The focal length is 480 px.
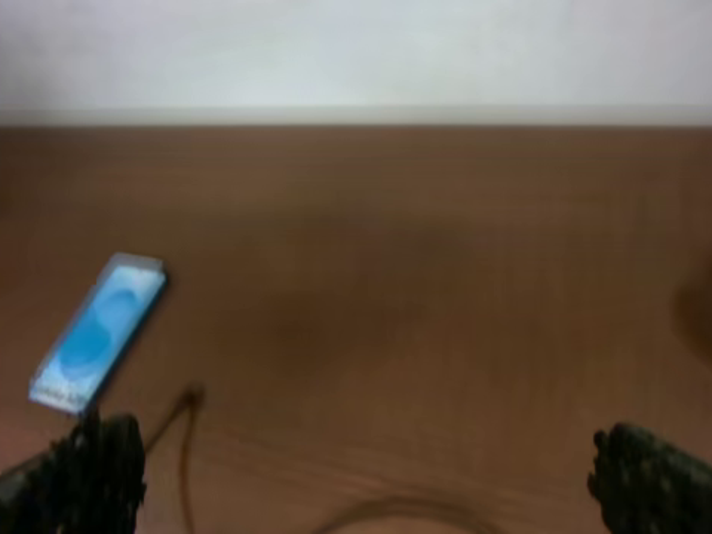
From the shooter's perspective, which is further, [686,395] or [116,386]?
[116,386]

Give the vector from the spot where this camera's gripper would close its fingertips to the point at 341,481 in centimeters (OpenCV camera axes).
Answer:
(-1.4, 12.7, 26.7)

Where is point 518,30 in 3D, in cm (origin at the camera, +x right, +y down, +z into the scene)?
(16.0, -23.2, 46.1)

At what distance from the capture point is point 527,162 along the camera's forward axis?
0.511 m

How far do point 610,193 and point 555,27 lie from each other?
0.553 feet

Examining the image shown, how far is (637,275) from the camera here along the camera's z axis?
1.330ft

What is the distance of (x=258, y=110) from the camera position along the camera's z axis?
0.638m

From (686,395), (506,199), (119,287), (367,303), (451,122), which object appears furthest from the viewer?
(451,122)

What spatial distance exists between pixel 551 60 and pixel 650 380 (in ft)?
1.057

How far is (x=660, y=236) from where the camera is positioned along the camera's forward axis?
42.2 cm

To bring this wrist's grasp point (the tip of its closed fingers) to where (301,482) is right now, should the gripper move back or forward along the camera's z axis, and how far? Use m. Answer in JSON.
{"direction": "forward", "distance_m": 0.274}

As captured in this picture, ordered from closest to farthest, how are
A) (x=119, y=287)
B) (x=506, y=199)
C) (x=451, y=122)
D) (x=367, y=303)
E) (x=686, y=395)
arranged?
(x=686, y=395)
(x=367, y=303)
(x=506, y=199)
(x=119, y=287)
(x=451, y=122)

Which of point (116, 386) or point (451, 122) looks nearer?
point (116, 386)

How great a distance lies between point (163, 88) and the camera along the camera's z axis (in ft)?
2.139

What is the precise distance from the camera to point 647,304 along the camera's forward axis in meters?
0.387

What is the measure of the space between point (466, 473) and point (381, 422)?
0.075 m

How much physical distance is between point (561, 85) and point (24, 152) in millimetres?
771

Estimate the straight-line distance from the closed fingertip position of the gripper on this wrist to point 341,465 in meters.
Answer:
0.298

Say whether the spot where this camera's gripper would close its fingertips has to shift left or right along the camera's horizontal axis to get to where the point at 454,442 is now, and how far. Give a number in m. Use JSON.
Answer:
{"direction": "right", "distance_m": 0.071}

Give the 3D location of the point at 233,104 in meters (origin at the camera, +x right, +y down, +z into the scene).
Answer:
(-0.161, -0.215, 0.643)

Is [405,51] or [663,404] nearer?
[663,404]

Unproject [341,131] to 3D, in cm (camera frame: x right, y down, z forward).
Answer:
(-1.7, -17.2, 61.2)

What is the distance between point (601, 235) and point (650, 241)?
0.041 metres

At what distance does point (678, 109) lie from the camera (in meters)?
0.480

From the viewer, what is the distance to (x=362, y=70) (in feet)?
1.795

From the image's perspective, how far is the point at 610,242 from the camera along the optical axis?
1.411 ft

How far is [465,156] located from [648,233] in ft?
0.674
